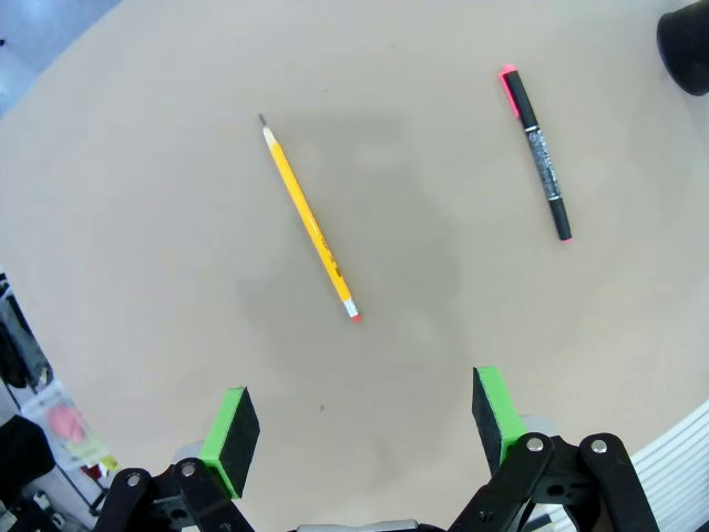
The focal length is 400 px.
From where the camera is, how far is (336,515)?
33.9 centimetres

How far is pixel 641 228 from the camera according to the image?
0.895 feet

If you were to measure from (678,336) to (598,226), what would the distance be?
0.15 m

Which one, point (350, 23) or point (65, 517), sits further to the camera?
point (65, 517)

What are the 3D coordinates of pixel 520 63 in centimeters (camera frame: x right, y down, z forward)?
(11.9, -15.4, 24.9)

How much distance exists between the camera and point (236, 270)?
289 mm

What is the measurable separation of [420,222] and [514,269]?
80mm

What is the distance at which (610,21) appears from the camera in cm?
23.4

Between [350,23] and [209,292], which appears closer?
[350,23]

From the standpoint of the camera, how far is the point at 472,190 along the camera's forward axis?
0.891ft

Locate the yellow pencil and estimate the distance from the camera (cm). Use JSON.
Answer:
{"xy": [310, 220], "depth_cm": 27.2}

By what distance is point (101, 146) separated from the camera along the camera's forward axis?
0.27 m

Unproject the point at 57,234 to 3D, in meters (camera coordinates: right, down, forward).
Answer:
(-0.267, -0.036, 0.286)

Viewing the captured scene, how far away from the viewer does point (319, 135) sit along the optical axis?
26.6 centimetres

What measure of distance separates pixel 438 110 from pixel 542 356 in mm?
207

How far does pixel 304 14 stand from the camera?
246 mm

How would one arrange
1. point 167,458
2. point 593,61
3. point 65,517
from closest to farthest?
point 593,61 → point 167,458 → point 65,517

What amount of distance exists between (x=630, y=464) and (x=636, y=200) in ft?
0.87
